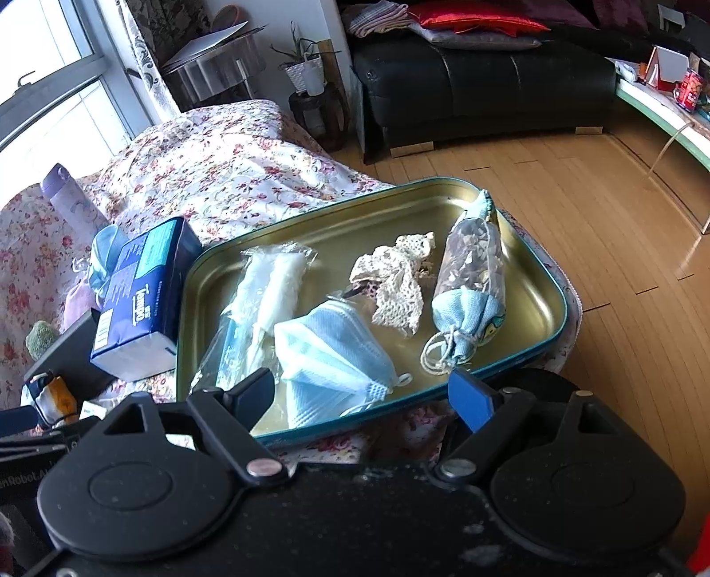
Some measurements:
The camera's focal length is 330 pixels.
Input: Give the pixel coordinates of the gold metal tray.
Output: [528, 310]
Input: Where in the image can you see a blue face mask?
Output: [328, 350]
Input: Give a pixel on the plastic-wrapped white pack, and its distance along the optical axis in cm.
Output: [266, 297], 27 centimeters
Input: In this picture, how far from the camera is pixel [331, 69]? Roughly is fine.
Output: 108 centimeters
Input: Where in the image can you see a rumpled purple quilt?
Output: This photo doesn't show any rumpled purple quilt.
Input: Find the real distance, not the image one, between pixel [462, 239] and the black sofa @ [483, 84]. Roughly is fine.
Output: 94 centimeters
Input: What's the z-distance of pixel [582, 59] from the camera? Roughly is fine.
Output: 78 centimeters
